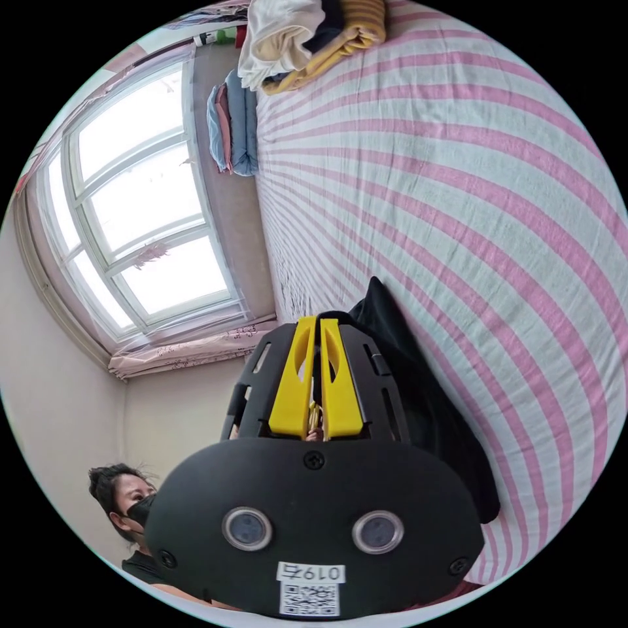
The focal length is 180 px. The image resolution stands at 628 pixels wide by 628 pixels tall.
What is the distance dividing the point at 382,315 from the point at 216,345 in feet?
7.92

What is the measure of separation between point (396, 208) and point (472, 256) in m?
0.10

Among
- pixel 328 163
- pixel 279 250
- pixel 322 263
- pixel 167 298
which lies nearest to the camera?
pixel 328 163

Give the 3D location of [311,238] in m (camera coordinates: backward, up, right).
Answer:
(-0.467, 0.217, -0.014)

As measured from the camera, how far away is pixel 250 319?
2388 mm

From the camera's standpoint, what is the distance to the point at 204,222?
5.203 ft

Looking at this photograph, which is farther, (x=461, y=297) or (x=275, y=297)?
(x=275, y=297)

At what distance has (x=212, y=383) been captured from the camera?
87.00 inches

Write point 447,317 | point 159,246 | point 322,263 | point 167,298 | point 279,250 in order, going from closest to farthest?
1. point 447,317
2. point 322,263
3. point 279,250
4. point 159,246
5. point 167,298

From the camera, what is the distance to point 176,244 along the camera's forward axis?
1.56 m

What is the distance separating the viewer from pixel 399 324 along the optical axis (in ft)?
0.74

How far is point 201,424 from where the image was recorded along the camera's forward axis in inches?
71.21

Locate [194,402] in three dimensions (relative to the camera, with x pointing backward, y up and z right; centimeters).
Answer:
(-197.9, -112.1, -162.9)

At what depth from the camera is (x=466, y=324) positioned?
0.14 m

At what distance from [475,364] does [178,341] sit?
2.92 meters

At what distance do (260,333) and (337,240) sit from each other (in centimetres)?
215.3

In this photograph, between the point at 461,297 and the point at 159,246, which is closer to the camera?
the point at 461,297

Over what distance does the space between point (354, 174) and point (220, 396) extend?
2620 millimetres

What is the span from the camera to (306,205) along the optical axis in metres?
0.43

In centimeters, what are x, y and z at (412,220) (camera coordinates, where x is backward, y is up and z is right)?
(-16.0, 10.3, 10.1)

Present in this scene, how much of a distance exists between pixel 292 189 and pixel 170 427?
2.83 meters

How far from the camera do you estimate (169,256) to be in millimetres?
1633

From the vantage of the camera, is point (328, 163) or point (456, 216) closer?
point (456, 216)
